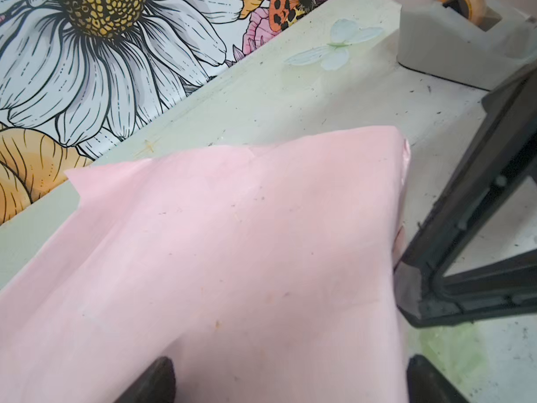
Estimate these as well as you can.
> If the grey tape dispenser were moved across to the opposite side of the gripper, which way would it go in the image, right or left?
left
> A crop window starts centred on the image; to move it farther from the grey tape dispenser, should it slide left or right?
left
